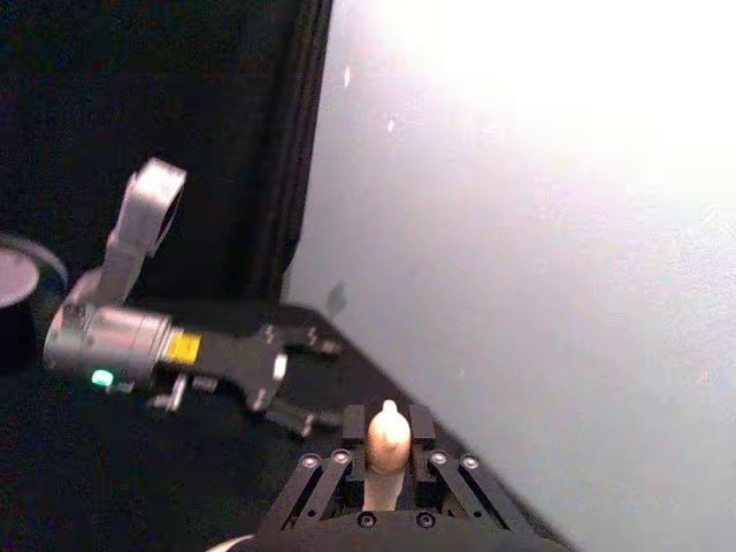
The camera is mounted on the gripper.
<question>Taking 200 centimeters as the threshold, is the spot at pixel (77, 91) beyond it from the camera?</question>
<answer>Nope.</answer>
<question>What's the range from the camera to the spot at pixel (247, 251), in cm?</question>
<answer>Approximately 99.3 centimeters.</answer>
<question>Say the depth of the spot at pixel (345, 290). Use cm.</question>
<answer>Approximately 83.4 centimeters.</answer>
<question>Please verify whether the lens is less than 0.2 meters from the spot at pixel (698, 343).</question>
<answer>Nope.</answer>
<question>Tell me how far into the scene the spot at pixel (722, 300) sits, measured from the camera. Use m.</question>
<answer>Approximately 0.357 meters.</answer>
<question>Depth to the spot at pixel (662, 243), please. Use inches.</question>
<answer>Approximately 15.6 inches.</answer>
